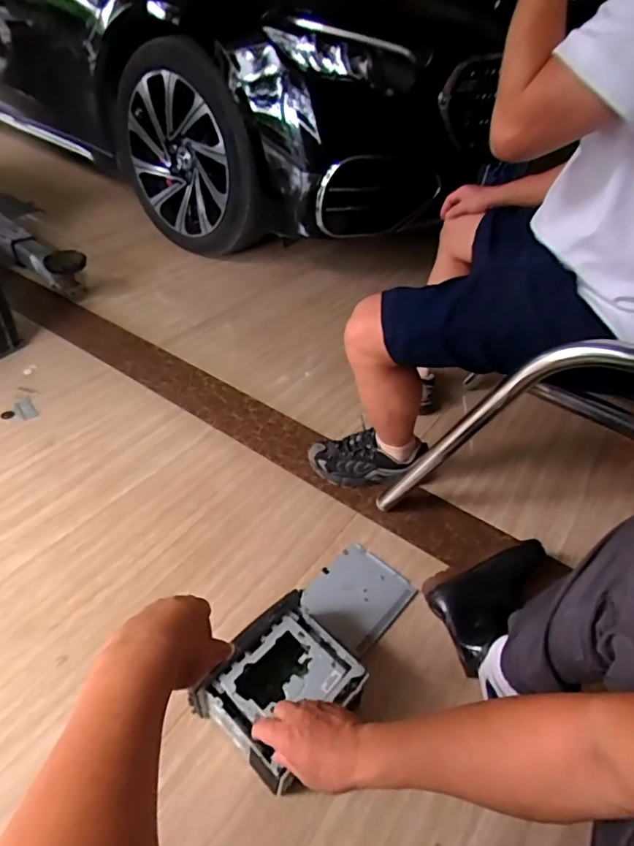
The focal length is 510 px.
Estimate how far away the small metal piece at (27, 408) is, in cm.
126.7
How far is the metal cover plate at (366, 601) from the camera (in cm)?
93.9
